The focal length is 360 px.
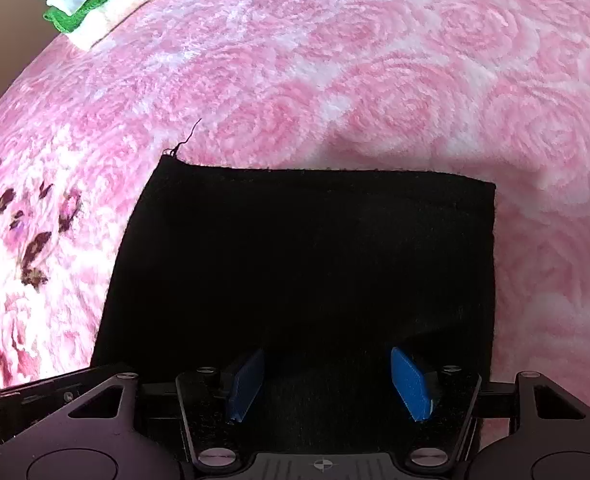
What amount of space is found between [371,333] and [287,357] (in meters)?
0.040

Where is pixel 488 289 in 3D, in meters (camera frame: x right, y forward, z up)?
(0.111, 0.182, -0.027)

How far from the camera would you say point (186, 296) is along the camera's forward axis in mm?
178

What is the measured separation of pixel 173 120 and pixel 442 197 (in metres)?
0.280

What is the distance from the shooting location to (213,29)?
1.299 ft

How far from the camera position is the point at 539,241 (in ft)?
0.654

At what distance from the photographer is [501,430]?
0.150 metres

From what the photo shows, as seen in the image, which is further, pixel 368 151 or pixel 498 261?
pixel 368 151

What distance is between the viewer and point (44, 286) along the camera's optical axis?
30.3cm

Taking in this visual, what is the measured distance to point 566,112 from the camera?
24.0cm

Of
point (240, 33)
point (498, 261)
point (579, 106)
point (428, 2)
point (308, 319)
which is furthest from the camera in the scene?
point (240, 33)

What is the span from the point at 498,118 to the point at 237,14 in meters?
0.344

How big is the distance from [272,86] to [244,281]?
0.228m

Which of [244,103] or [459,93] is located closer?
[459,93]

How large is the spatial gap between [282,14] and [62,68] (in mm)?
395

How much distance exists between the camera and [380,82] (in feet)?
0.977

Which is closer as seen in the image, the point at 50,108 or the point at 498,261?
the point at 498,261

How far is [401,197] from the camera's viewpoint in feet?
0.557

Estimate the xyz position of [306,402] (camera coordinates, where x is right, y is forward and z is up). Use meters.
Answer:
(0.004, 0.150, -0.073)

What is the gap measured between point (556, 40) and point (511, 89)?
0.118 metres

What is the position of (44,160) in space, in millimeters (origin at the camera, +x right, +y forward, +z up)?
(-332, 381, 111)

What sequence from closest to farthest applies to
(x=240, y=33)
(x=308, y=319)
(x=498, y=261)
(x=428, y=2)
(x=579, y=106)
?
(x=308, y=319)
(x=498, y=261)
(x=579, y=106)
(x=428, y=2)
(x=240, y=33)

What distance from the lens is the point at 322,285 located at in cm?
16.5
